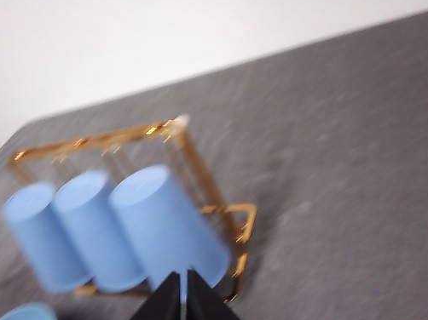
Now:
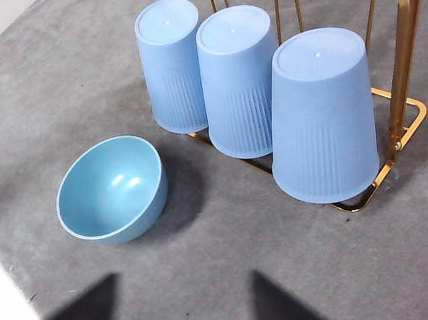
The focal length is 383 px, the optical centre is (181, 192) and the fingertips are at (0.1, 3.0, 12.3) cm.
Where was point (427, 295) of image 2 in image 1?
out of view
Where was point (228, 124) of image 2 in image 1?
[106, 262]
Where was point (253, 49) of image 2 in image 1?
[99, 196]
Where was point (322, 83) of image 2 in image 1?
[149, 200]
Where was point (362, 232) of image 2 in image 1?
[244, 314]
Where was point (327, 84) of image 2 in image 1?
[152, 200]
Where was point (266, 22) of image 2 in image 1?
[104, 177]
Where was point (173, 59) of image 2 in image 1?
[41, 226]
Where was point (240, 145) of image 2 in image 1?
[122, 278]
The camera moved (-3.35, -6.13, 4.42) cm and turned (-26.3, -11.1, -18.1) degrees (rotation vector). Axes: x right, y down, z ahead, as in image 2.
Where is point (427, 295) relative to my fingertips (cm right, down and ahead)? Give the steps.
Same point in image 1: out of view, so can't triangulate
Depth by eye ≈ 28.1 cm
Right of the camera ≈ 17.9 cm
Down from the camera ≈ 7.6 cm
From the fingertips = (right, down, depth) - fingertips = (17.9, 7.6, 28.1) - (0.1, 3.0, 12.3) = (17.8, 4.6, 15.8) cm
Between the fingers? no
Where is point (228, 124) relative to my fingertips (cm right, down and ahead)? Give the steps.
Same point in image 1: (106, 262)
Lens distortion: small
Without the rotation = (106, 262) rotated by (26.3, 11.1, 18.1) degrees = (190, 70)
Shift in y = 70 - 124 = -54 px
Pixels from centre = 70 - 192 = -122 px
Depth = (focal length * move down - pixels from centre * move ahead) / shift = (383 * (-6.13) - (-122) * 4.42) / (-54) = (-2347.79 - (-539.24)) / (-54) = -1808.55 / (-54) = 33.5 cm
Right of the camera = (x - centre x) * depth / focal length = (228 - 181) * 33.5 / 383 = 4.1 cm
Down from the camera = (y - centre y) * depth / focal length = (124 - 192) * 33.5 / 383 = -5.9 cm
From the fingertips = (right, down, depth) - fingertips = (4.1, -5.9, 33.5) - (0.1, 3.0, 12.3) = (4.0, -8.9, 21.2) cm
Between the fingers? no
